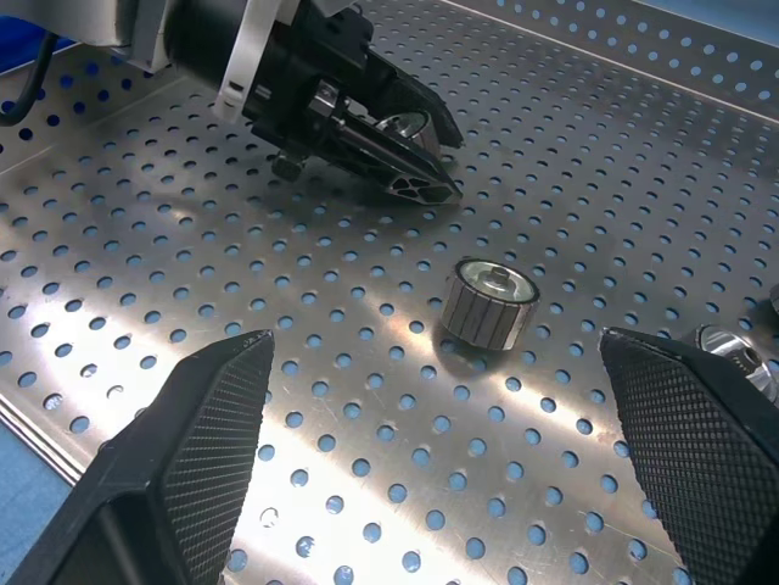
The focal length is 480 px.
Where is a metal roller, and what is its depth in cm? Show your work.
Pixel: (491, 299)
Endpoints: (448, 291), (529, 318)
Apparent size = √((529 - 448)² + (318 - 291)²) = 85 px
Actual size ≈ 3.5 cm
Distance = focal length · actual size / apparent size = 480 · 3.5 / 85 = 19.8 cm
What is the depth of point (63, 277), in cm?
21.5
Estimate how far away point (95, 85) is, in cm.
26.7
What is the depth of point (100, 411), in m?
0.182
